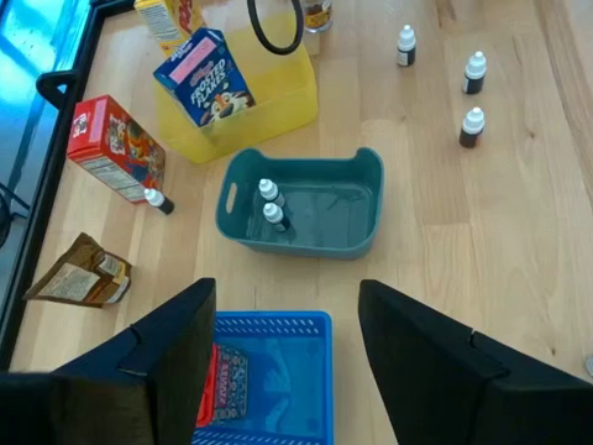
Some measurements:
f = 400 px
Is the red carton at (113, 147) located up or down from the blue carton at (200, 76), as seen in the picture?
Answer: Down
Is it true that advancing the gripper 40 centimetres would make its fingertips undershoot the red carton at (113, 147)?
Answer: No
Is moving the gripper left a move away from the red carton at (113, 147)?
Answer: No
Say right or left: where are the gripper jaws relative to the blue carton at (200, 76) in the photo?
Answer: Right
